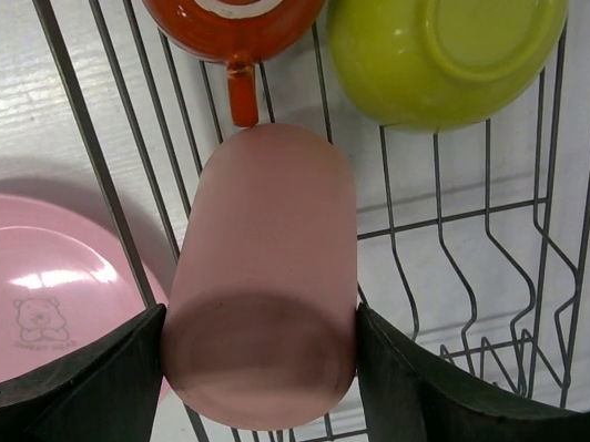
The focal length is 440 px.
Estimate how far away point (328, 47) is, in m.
0.23
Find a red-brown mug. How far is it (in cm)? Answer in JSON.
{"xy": [234, 28], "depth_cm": 17.1}
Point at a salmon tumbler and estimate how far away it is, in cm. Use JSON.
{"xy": [265, 266], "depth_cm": 12.8}
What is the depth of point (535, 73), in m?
0.19
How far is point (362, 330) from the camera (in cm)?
13.1
